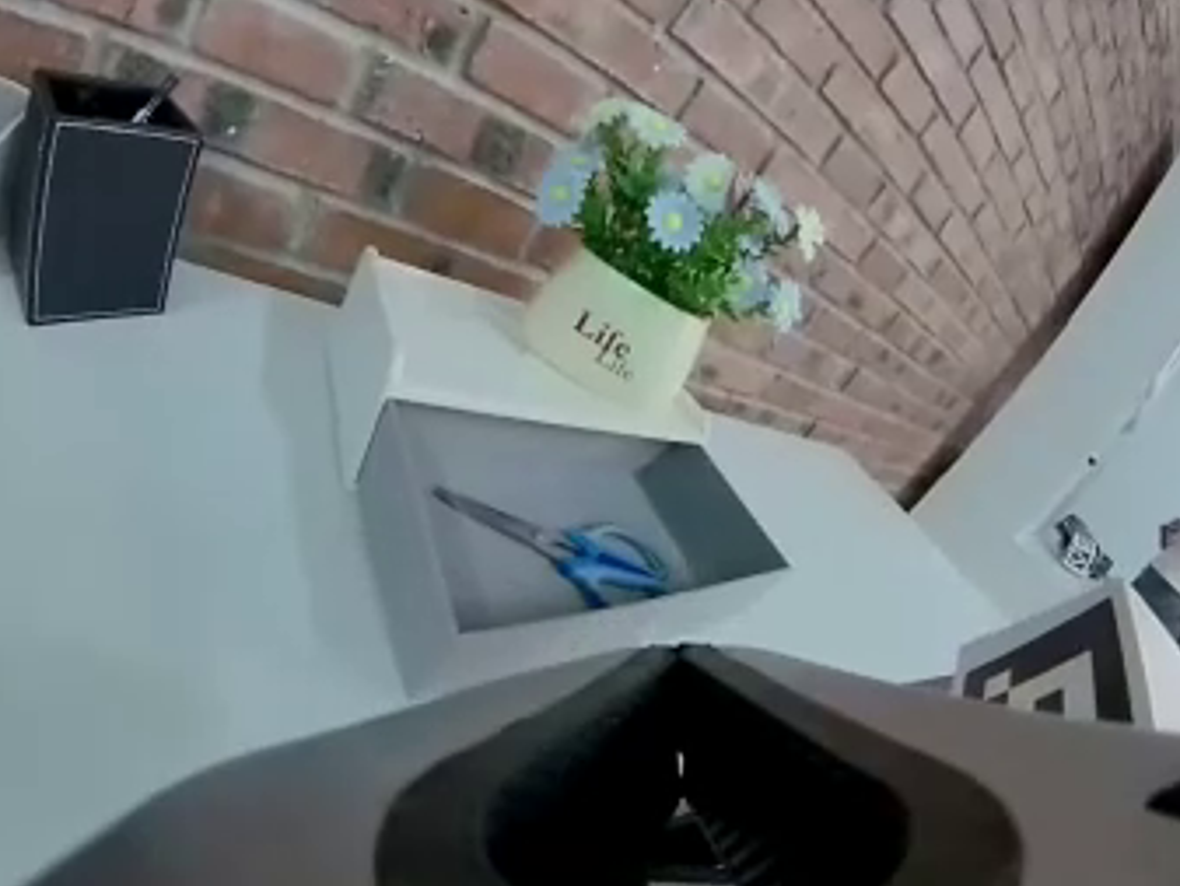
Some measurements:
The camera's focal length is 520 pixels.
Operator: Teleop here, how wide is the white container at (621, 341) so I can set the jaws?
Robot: About 0.071 m.
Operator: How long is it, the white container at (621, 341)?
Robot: About 0.113 m.
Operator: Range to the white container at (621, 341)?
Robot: Somewhere near 0.337 m.
